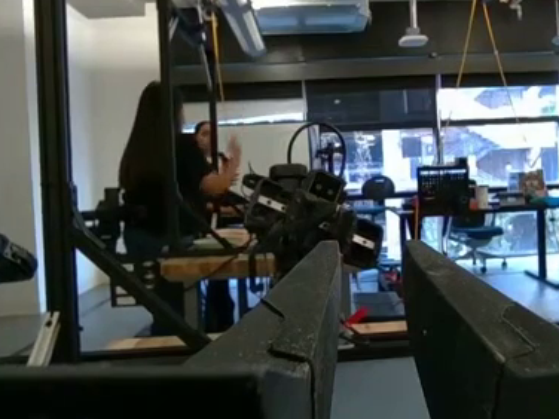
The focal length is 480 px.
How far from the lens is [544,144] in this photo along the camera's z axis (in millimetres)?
3912

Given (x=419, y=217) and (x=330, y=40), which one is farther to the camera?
(x=330, y=40)

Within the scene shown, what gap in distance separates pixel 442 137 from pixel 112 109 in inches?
106.99

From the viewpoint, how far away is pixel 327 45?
4052 mm

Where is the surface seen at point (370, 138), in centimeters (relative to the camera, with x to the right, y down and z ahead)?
(78.6, -60.4, 405.9)

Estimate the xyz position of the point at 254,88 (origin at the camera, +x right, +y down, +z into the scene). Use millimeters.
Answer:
(-198, -1023, 4089)

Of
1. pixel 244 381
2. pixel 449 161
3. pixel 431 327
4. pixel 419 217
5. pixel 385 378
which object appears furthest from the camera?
pixel 449 161

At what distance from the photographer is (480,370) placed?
6.1 centimetres

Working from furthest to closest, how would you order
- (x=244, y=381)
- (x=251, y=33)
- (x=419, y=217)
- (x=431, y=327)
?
(x=251, y=33), (x=419, y=217), (x=431, y=327), (x=244, y=381)

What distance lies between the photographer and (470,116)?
13.092 feet

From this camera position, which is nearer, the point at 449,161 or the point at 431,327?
the point at 431,327

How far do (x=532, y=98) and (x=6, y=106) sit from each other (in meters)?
4.05

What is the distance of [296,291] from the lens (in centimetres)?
8.1

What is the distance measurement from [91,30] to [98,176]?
117.3 cm

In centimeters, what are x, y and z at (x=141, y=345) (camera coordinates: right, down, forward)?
(-19.4, 19.4, 72.7)

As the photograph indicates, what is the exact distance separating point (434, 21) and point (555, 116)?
4.397ft

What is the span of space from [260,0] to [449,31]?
1.65 meters

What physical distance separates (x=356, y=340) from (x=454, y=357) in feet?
1.91

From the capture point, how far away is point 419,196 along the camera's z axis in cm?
332.6

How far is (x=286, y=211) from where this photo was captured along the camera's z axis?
59.1 cm

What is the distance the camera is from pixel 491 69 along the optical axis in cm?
397.7

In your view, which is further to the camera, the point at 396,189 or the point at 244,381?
the point at 396,189

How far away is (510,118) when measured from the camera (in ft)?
13.00
